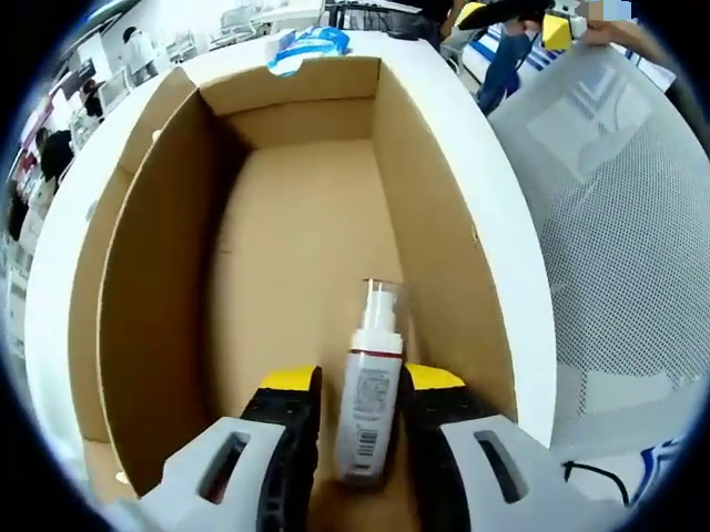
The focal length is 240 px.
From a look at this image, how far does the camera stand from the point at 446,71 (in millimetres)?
326

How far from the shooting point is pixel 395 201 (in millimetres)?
156

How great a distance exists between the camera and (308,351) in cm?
13.2

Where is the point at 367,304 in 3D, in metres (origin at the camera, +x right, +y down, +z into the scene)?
(0.002, 0.020, 0.118)

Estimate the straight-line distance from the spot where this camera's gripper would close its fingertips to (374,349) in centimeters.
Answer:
2.5

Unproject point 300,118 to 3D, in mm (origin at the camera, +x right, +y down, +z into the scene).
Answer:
(-56, -128, 171)

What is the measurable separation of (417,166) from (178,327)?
16.7cm

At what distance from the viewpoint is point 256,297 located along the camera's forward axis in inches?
5.58

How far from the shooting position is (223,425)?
0.052 metres

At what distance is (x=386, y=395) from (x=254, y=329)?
0.299ft

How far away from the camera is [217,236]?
155mm

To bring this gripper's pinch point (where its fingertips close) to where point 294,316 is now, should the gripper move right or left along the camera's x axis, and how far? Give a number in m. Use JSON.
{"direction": "left", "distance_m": 0.041}

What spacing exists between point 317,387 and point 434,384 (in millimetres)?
55

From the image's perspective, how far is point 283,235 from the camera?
16.0 cm

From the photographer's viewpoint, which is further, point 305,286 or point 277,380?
point 305,286

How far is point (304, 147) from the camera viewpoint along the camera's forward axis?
0.639 feet

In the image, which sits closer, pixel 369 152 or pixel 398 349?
pixel 398 349

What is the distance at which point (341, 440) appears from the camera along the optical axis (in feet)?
0.274

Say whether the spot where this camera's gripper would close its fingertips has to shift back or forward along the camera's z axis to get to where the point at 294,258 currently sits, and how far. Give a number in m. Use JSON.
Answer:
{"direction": "forward", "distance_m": 0.029}

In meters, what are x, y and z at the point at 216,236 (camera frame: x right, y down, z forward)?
(-0.114, -0.021, 0.155)

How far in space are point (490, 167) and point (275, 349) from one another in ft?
0.862

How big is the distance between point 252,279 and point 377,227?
0.315ft

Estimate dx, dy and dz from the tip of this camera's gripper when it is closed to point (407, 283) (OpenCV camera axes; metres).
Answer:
(0.031, -0.038, 0.024)

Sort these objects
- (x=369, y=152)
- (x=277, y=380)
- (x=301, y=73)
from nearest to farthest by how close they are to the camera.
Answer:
(x=277, y=380)
(x=301, y=73)
(x=369, y=152)

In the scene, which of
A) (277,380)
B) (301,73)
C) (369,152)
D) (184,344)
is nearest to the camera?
(277,380)

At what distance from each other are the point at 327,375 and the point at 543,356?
172 millimetres

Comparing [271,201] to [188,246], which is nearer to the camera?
[188,246]
